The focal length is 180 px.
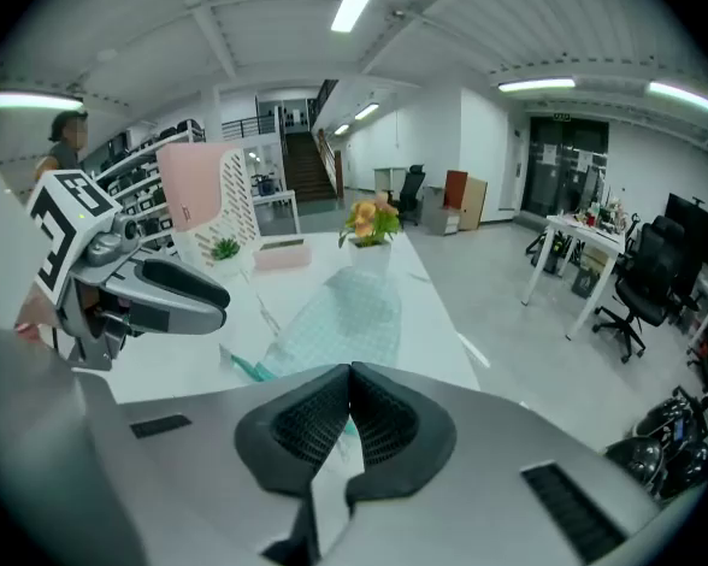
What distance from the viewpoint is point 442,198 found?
8.820ft

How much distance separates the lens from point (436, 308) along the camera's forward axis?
0.269 m

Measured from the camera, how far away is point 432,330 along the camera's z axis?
234 mm

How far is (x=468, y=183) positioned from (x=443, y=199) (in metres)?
0.492

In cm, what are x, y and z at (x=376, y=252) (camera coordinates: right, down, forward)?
(3.9, -5.4, 31.6)

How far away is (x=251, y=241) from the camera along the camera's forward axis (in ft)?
1.779

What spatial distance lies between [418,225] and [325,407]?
3.422 m

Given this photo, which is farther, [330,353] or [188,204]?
[188,204]

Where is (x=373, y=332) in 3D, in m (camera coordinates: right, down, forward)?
(0.023, 0.058, 0.207)

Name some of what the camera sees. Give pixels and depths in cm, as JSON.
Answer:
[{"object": "pouch", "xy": [343, 318], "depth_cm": 21.9}]

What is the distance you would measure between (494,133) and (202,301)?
4330mm

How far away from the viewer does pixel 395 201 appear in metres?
3.172

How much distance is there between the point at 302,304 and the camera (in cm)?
30.1

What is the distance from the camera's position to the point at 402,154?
3.352 meters

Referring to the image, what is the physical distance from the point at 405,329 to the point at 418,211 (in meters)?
3.364

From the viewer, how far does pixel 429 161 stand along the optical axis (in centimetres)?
284.2

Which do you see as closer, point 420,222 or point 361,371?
point 361,371

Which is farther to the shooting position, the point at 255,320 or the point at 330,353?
the point at 255,320
